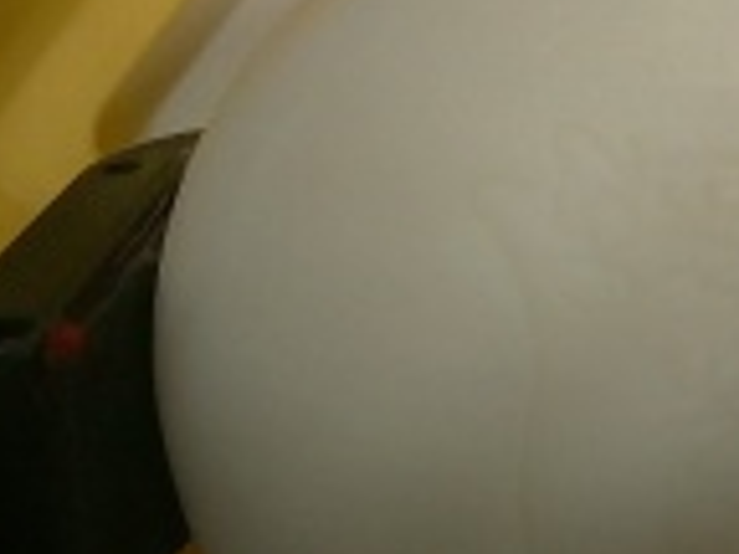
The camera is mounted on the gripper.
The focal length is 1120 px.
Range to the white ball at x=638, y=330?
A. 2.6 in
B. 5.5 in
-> A. 2.6 in
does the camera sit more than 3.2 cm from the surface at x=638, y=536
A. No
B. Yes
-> B. Yes
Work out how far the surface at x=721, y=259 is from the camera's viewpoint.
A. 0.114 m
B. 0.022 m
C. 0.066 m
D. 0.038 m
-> C. 0.066 m
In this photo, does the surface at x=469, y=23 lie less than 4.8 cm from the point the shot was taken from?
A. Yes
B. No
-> B. No
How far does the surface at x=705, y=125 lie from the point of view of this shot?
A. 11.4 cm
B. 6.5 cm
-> B. 6.5 cm
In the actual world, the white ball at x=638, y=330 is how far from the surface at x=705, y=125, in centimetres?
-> 1.3 cm
